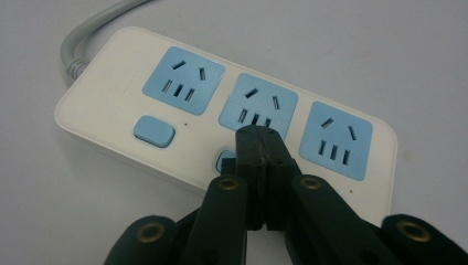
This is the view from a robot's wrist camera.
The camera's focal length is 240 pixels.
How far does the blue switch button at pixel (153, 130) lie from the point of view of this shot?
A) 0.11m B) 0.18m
A) 0.11m
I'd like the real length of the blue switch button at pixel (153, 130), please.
0.02m
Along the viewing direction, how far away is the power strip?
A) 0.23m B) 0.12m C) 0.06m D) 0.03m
B) 0.12m
